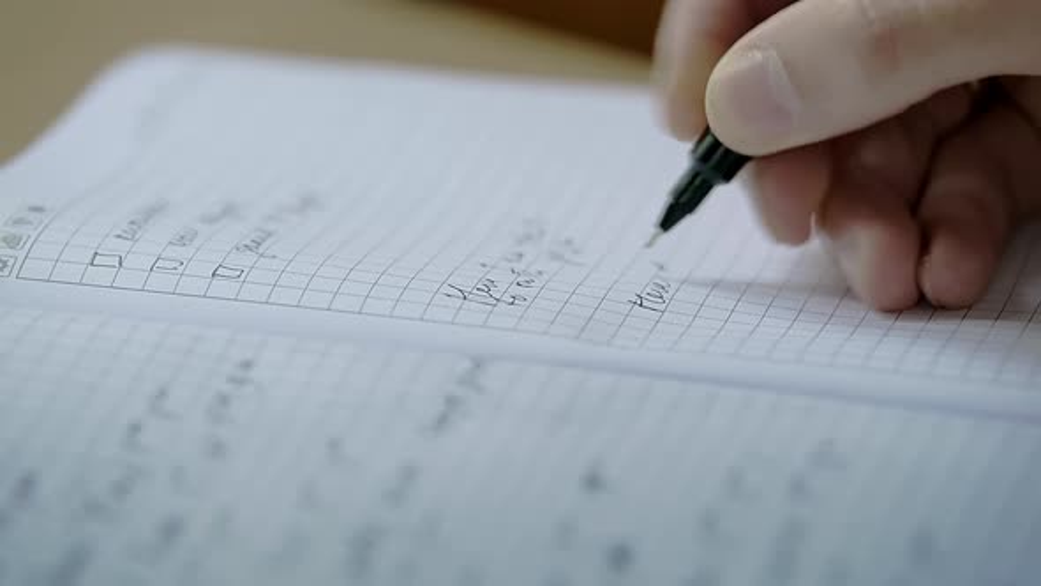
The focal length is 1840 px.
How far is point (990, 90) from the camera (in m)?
0.340
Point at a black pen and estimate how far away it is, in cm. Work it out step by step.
Location: (699, 180)
Edge pixels: (648, 246), (726, 147)
Span in pixels = sqrt((726 - 648)**2 + (246 - 147)**2) = 126 px
Actual span ~ 2.1 cm
Depth = focal length * actual span / span in pixels = 1840 * 2.1 / 126 = 30.7 cm
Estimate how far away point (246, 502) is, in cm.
25.1
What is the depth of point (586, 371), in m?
0.265
